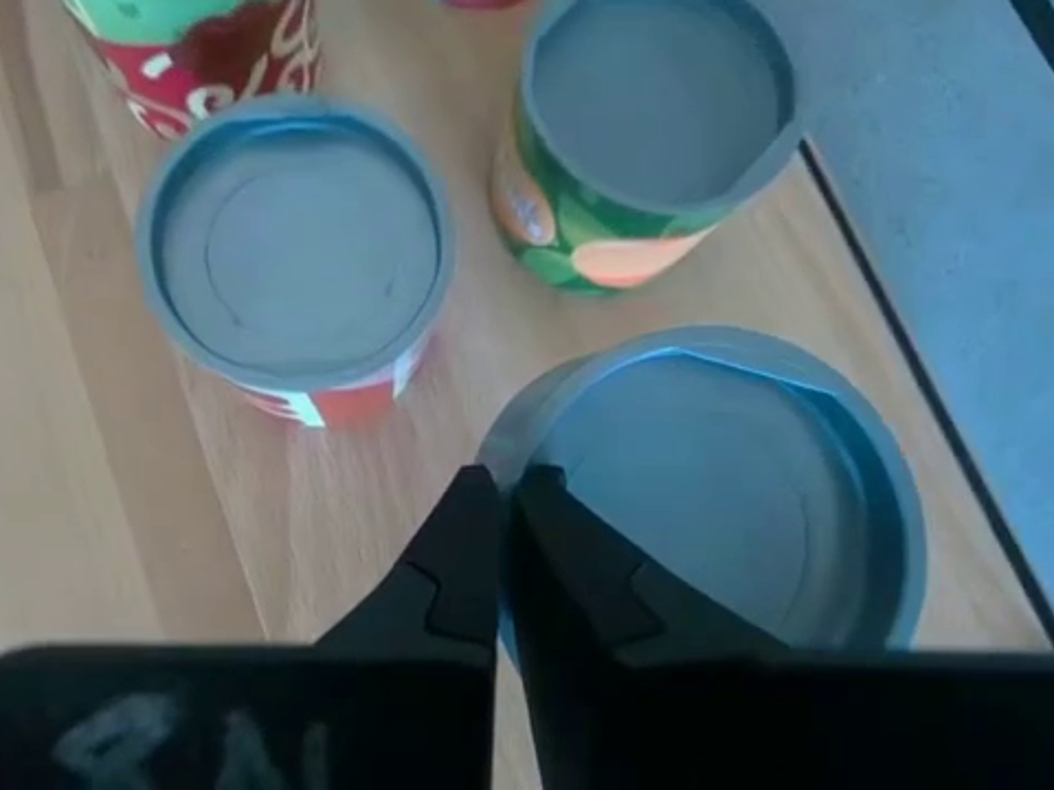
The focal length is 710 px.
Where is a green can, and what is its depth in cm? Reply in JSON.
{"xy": [646, 154], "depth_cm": 15.9}
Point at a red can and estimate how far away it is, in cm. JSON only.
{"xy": [297, 253], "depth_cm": 15.0}
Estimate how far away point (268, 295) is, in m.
0.147
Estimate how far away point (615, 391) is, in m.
0.108
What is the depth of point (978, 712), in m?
0.034
